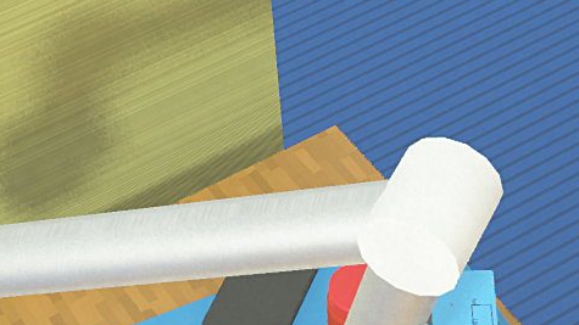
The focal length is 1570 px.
From the viewpoint of this shot, is the spot at x=421, y=298 under 0.64 meters away? Answer yes or no. -> no
what is distance of the spot at x=467, y=315 to the camera -> about 1.194 meters
Guess how far the spot at x=344, y=290 is from the lens. -> about 1.315 meters
In this picture, how far from the camera is the spot at x=173, y=230? -> about 0.849 meters
Looking at this photo, what's the depth of the spot at x=112, y=68? -> about 1.587 meters
Kindly provide the distance between the spot at x=173, y=230 and the spot at x=421, y=298. -> about 0.138 meters
Camera distance of the spot at x=306, y=278? -> about 1.463 meters
